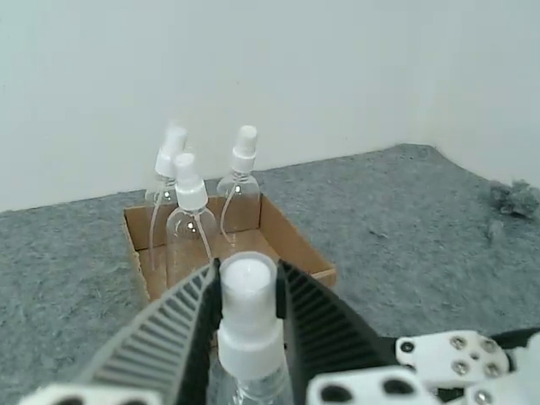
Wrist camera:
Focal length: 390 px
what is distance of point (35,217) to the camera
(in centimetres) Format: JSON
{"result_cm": 44.9}

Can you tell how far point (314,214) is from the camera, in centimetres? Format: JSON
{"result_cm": 52.6}

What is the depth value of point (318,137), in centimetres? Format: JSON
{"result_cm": 66.8}

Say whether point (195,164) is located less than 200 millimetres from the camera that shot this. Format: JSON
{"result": false}

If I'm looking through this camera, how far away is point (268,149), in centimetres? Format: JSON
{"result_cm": 62.0}

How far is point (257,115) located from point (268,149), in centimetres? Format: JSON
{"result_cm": 6.5}

